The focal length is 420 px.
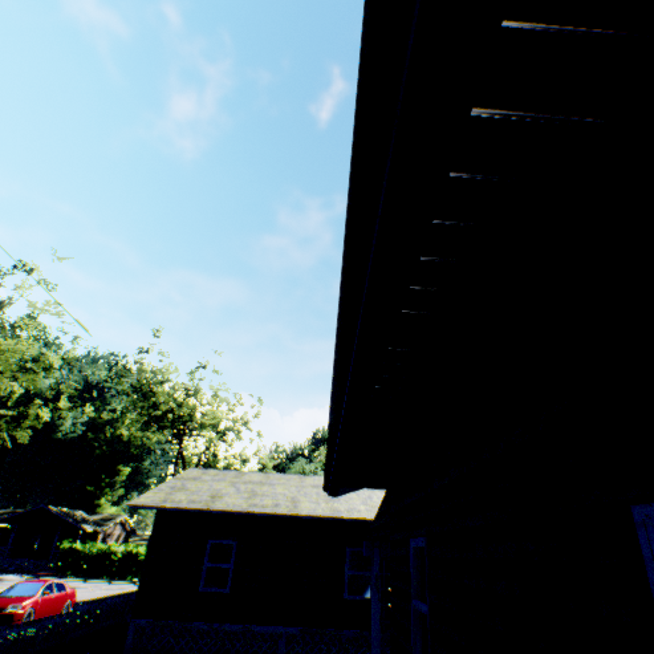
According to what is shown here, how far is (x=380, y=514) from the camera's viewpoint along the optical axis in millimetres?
9632

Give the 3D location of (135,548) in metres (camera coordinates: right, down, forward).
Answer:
(-19.39, 22.60, 44.63)

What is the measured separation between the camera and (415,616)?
5.73m

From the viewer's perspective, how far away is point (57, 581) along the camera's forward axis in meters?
20.1

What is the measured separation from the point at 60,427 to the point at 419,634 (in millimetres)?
78975

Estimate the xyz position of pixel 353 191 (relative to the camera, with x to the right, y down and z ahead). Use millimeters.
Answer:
(100, -491, 1526)

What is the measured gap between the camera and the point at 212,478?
1966cm

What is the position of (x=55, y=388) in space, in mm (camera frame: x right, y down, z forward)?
(-46768, 10437, 76003)

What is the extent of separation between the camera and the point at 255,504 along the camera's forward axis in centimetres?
1570

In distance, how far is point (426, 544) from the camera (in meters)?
5.26

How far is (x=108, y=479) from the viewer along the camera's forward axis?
251 ft

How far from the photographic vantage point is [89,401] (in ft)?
260

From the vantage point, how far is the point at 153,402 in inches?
2357

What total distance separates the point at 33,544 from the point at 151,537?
190ft
